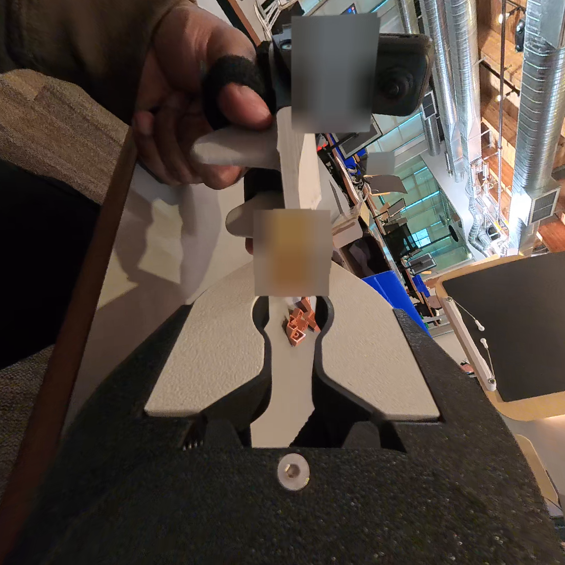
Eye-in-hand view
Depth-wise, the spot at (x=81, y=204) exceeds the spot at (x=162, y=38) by 18 centimeters.
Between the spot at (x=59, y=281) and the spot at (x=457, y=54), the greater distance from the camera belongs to the spot at (x=457, y=54).
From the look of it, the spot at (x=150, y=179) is 20 centimeters from the camera.
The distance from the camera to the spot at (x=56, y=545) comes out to 5 centimeters.
